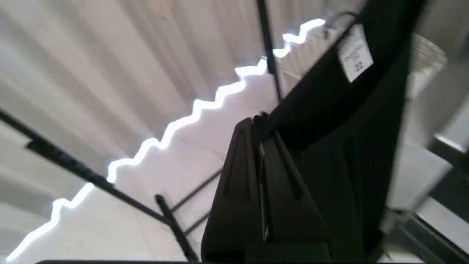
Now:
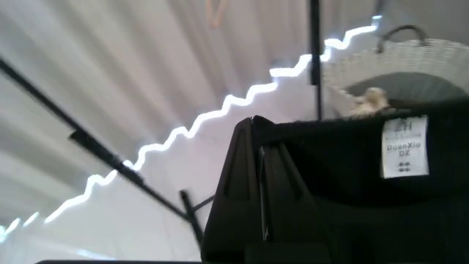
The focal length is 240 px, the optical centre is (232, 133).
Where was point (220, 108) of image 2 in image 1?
[190, 114]
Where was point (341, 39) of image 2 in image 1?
[297, 34]
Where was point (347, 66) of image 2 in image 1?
[300, 55]
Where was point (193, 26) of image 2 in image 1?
[150, 32]
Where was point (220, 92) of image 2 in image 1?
[188, 97]
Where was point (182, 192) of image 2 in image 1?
[157, 197]
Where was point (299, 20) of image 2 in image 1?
[252, 19]
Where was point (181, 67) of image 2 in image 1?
[142, 73]
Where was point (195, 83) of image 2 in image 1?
[158, 89]
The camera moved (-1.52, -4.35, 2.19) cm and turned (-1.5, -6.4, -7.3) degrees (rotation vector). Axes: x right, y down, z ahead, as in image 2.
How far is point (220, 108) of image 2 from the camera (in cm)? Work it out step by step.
Match in image 1: (190, 114)
Lens distortion: small
Without the rotation = (190, 114) rotated by (1.5, 6.4, 7.3) degrees = (220, 105)
Disparity in y = 105 - 108 = -3 px, too small to triangulate
Depth ≈ 154.0 cm
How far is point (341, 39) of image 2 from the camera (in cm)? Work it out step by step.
Match in image 1: (297, 34)
Lens distortion: small
Without the rotation = (297, 34) rotated by (1.5, 6.4, 7.3) degrees = (341, 34)
Disparity in y = 34 - 39 = -5 px, too small to triangulate
Depth ≈ 160.1 cm
